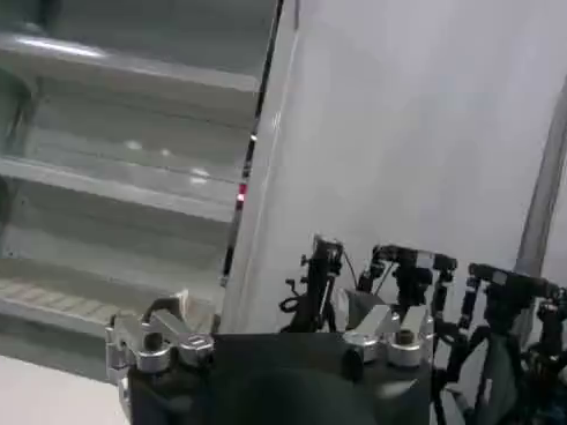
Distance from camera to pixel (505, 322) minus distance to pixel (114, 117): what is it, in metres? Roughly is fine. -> -0.3 meters
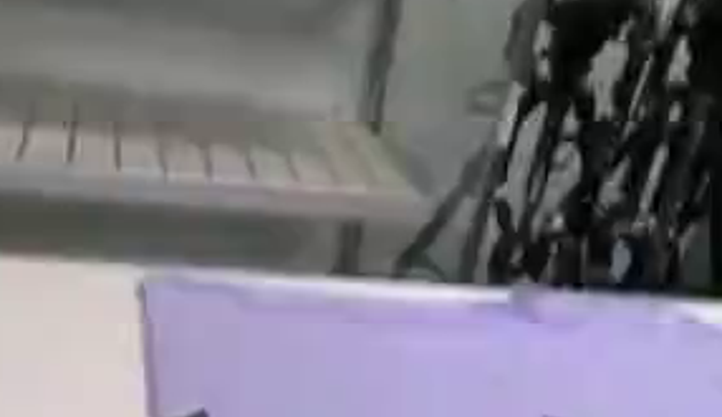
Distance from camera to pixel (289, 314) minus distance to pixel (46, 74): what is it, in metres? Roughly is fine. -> -0.7 meters
